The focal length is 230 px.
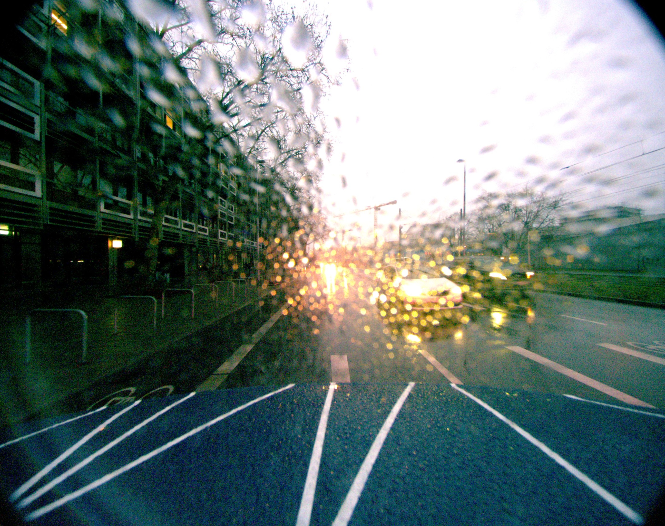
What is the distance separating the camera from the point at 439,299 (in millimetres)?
6557

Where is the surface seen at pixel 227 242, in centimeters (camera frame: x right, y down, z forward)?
(-1376, -299, 3014)

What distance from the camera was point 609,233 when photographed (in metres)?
34.7

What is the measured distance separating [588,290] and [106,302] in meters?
20.7

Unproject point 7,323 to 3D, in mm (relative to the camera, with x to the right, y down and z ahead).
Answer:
(-8922, 1583, 6375)

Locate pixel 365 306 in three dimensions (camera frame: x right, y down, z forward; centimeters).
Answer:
(119, 151, 873)

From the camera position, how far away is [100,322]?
675cm

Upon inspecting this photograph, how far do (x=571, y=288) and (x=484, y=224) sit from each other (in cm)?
5203

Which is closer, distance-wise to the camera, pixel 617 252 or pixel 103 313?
pixel 103 313

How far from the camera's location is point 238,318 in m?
7.51

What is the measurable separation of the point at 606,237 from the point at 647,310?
142 feet

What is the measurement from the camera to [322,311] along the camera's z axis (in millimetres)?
8145

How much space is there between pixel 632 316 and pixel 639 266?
135ft

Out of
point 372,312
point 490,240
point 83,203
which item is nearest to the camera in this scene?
point 372,312

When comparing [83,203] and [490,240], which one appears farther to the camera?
[490,240]

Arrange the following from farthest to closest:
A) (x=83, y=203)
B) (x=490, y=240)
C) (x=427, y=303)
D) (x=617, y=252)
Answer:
(x=490, y=240), (x=617, y=252), (x=83, y=203), (x=427, y=303)

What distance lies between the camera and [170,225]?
1898 centimetres

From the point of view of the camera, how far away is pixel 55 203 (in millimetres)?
11857

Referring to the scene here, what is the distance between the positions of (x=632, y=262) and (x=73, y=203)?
5846cm

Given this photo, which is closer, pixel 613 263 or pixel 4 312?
pixel 4 312

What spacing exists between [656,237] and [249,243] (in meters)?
55.8

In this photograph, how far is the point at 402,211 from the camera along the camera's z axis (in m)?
37.1

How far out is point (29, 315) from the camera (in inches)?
290
